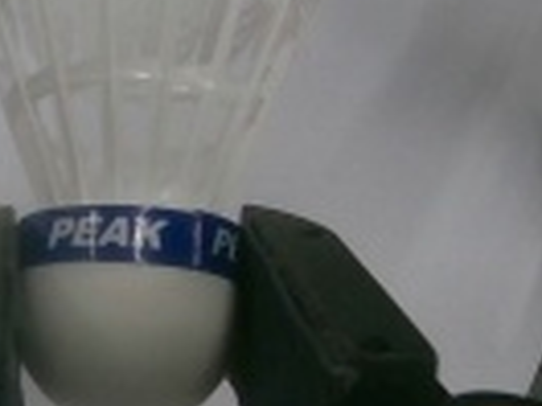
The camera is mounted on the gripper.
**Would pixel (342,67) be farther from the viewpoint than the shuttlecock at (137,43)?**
Yes

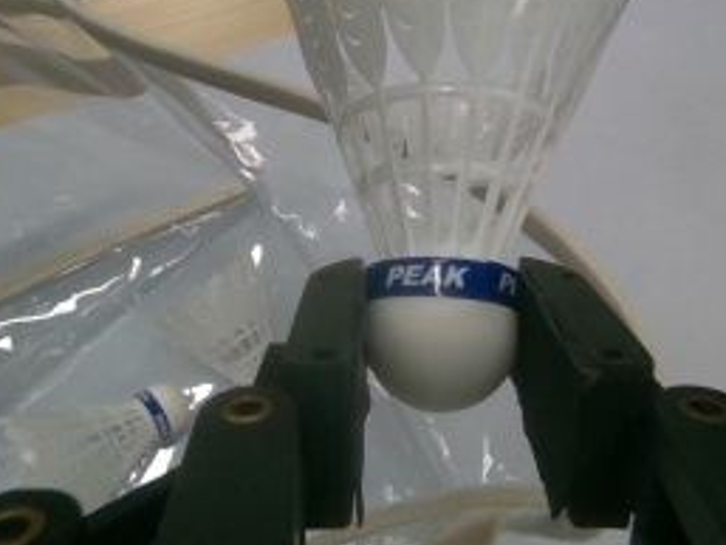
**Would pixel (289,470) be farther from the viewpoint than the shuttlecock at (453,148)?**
No

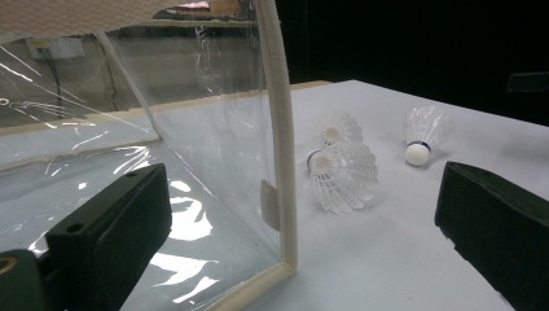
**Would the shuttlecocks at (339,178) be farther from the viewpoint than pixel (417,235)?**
Yes

